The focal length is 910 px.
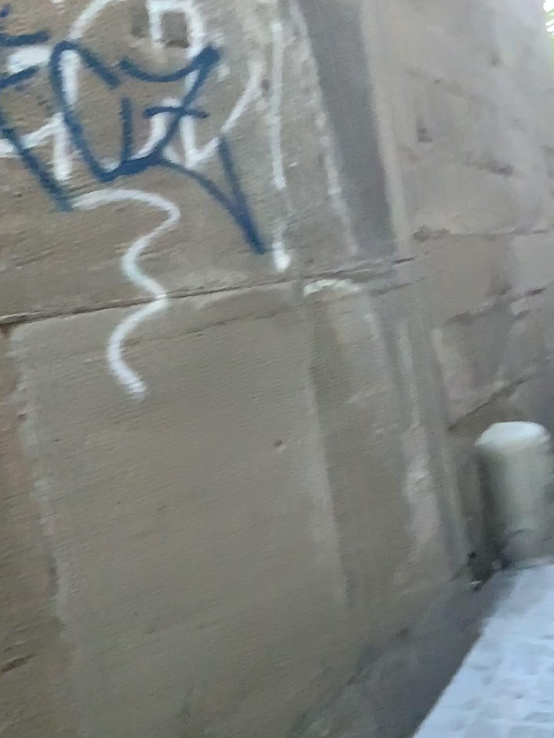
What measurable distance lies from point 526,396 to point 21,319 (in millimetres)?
2752

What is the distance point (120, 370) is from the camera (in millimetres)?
1558

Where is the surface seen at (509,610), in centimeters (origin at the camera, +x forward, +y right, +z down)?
(285, 71, 73)

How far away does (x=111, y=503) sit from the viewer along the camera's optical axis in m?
1.54

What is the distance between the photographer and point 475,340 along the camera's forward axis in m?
3.49

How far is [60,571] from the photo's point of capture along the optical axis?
142 centimetres

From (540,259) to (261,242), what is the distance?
2.44 metres

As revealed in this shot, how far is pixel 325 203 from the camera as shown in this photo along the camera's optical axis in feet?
7.38

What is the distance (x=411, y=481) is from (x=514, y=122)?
2173 mm

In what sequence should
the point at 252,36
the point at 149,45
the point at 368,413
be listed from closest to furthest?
the point at 149,45, the point at 252,36, the point at 368,413

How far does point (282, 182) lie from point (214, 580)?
2.92ft

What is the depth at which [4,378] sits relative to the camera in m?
1.35

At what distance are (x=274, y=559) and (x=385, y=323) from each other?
835 mm

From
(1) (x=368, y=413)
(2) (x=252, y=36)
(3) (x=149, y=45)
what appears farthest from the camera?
(1) (x=368, y=413)

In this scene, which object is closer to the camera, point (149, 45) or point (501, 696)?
point (149, 45)

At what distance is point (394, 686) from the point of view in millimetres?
2325

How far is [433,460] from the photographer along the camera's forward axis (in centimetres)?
263

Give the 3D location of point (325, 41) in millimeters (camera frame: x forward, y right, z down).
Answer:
(2348, 129, -865)

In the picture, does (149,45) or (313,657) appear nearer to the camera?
(149,45)

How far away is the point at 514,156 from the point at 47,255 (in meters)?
2.96

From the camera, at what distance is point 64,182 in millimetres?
1473

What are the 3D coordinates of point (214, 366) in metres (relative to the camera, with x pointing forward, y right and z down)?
(1.80, -0.12, -0.01)
